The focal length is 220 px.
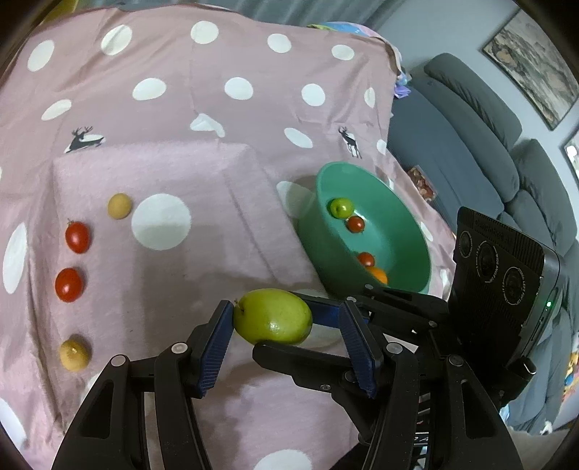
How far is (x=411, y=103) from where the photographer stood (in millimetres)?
651

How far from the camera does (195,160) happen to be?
0.822 ft

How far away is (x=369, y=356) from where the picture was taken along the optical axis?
7.3 cm

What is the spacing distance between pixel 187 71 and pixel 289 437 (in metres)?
0.608

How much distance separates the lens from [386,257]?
346mm

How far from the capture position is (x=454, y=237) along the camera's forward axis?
0.597 m

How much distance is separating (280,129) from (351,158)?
0.213 meters

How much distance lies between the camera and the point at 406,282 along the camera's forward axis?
0.288 meters

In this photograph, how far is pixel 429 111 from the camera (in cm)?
64.3

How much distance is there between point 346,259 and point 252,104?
15.95 inches

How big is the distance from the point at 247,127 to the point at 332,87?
0.319 metres

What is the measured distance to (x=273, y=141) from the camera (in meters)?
0.378

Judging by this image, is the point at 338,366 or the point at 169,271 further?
the point at 169,271

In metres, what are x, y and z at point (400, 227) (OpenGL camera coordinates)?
(0.189, 0.033, -0.338)

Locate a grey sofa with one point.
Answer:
(470, 144)

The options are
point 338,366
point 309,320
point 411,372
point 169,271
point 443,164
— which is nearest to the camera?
point 411,372

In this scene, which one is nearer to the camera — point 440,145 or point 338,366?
point 338,366

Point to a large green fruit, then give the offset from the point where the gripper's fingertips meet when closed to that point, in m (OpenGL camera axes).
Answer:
(273,317), offset (-0.007, 0.000, 0.024)

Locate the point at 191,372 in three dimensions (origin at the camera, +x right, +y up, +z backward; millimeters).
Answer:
(-35, -46, -67)

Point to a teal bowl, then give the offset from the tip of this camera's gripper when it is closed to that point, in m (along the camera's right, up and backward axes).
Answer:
(398, 231), offset (0.187, 0.061, -0.212)
